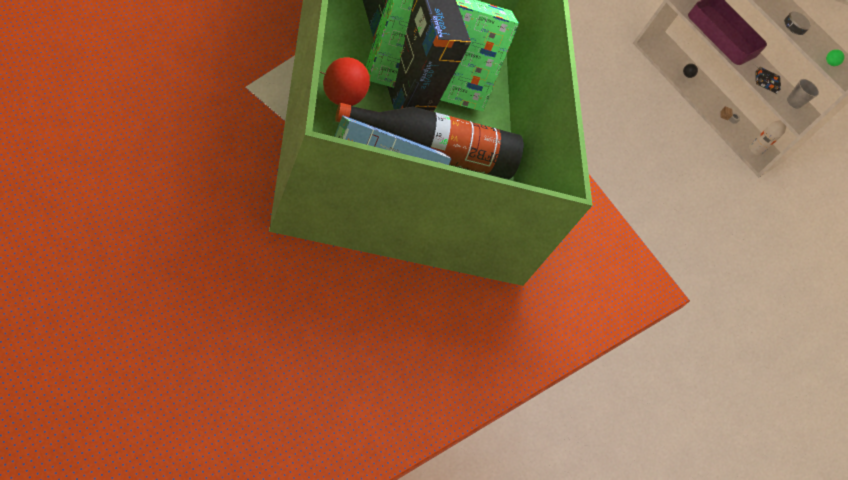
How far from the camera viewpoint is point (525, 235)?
4.080 ft

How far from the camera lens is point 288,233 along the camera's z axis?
49.18 inches

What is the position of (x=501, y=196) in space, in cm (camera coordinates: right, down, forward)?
(10.4, -5.8, 117.1)

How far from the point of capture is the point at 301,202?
1.19 metres

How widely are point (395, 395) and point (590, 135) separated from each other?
6.849 ft

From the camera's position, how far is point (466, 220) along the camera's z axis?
1216 millimetres

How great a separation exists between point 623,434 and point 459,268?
1.32 m

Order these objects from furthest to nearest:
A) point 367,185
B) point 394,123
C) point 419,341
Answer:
point 394,123 > point 419,341 > point 367,185

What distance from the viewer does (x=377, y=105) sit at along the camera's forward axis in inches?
57.23

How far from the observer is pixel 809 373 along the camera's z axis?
9.225 feet

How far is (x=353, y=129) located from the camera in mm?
1236

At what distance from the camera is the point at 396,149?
126.8 centimetres

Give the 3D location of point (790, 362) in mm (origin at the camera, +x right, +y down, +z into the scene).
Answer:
(1182, 395, 2809)

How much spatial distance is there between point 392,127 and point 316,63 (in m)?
0.24

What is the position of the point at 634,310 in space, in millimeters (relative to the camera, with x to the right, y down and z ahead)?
(340, 114, 1408)

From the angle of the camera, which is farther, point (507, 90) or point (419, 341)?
point (507, 90)

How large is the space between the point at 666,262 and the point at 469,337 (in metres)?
1.76

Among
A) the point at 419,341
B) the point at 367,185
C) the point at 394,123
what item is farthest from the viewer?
the point at 394,123

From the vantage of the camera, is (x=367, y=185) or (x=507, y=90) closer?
(x=367, y=185)

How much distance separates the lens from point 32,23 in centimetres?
130.5

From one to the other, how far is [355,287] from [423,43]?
39.7cm

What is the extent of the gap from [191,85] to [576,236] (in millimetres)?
665
